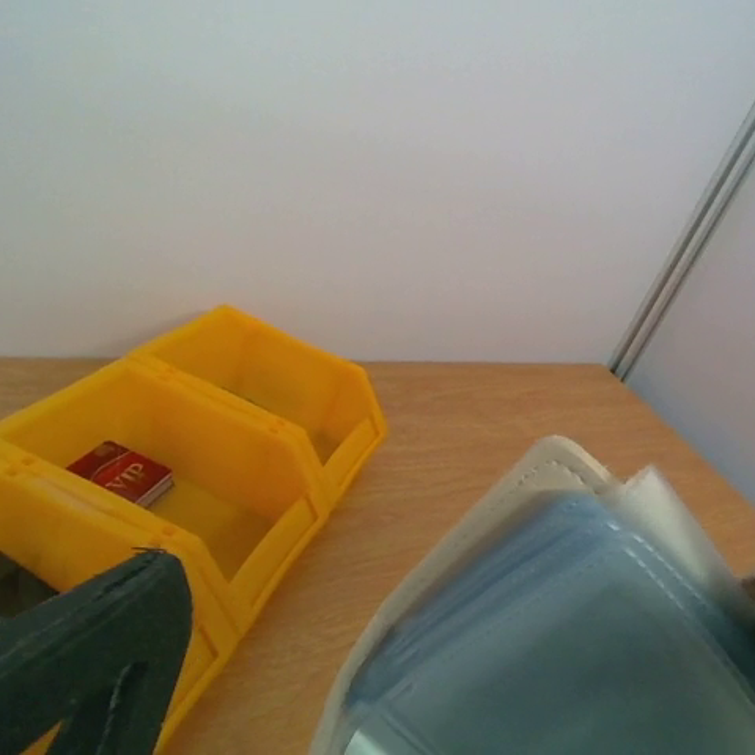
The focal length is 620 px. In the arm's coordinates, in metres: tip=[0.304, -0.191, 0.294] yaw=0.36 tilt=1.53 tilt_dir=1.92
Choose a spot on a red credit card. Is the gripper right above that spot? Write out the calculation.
Red credit card: at (137, 478)
Spot straight below the gripper: (447, 639)
Offset right in the image ≈ -0.153 m
Offset up in the image ≈ 0.267 m
Image right, in the arm's axes = (cos(yaw), sin(yaw)) = (cos(0.36), sin(0.36)) = (0.936, 0.352)
Image up, in the arm's axes = (-sin(yaw), cos(yaw)) = (-0.352, 0.936)
Move = offset right · image right + offset up · image up = -0.153 · (0.936, 0.352) + 0.267 · (-0.352, 0.936) = (-0.237, 0.196) m
Goal = tip + move = (0.304, -0.191) + (-0.237, 0.196) = (0.067, 0.005) m
Distance to move = √((-0.237)² + 0.196²) = 0.308 m
Lined up (within 0.02 m)? 0.308 ≥ 0.02, so no
